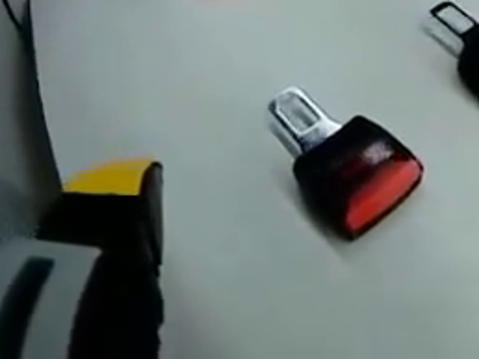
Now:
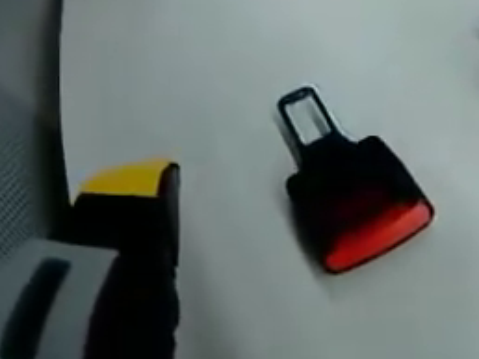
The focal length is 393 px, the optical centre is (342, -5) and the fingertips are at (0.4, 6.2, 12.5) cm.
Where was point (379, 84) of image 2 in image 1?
[349, 79]
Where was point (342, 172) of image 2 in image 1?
[340, 145]
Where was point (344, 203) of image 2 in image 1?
[348, 169]
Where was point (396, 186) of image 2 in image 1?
[388, 153]
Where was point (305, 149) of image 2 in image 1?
[300, 139]
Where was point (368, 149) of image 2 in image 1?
[355, 127]
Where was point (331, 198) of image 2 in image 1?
[335, 173]
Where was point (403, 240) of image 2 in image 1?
[403, 197]
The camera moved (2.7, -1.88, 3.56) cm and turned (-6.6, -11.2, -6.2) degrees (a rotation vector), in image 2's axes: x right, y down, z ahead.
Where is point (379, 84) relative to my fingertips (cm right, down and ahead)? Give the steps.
Same point in image 1: (349, 79)
Lens distortion: small
Corrected for the turn = (349, 79) rotated by (6.6, 11.2, 6.2) degrees = (419, 38)
Parallax in y = 38 - 84 = -46 px
Pixels from centre = 38 - (-5) = 43 px
Depth = (focal length * move down - pixels from centre * move ahead) / parallax = (393 * (-1.88) - 43 * 3.56) / (-46) = (-738.84 - 153.08) / (-46) = -891.92 / (-46) = 19.4 cm
Right of the camera = (x - centre x) * depth / focal length = (379 - 342) * 19.4 / 393 = 1.8 cm
Down from the camera = (y - centre y) * depth / focal length = (84 - (-5)) * 19.4 / 393 = 4.4 cm
Offset = (right, down, depth) - fingertips = (1.8, 4.4, 19.4) - (0.4, 6.2, 12.5) = (1.4, -1.8, 6.9) cm
Between the fingers? no
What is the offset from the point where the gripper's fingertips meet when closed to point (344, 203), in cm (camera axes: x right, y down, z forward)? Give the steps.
Same point in image 1: (348, 169)
Lens distortion: too large to triangulate
Depth: about 13.3 cm
Right of the camera: about 0.1 cm
Down from the camera: about 7.8 cm
Offset = (right, down, depth) - fingertips = (0.1, 7.8, 13.3) - (0.4, 6.2, 12.5) = (-0.3, 1.6, 0.8) cm
Between the fingers? maybe
